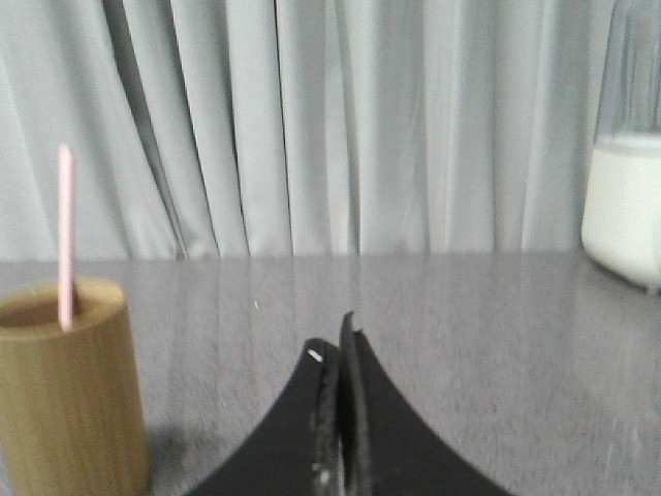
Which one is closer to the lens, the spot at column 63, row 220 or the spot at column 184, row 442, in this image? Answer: the spot at column 63, row 220
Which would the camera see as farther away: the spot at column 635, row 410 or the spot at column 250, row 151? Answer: the spot at column 250, row 151
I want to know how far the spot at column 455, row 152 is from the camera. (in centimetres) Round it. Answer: 76 centimetres
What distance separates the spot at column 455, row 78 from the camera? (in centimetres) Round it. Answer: 72 centimetres
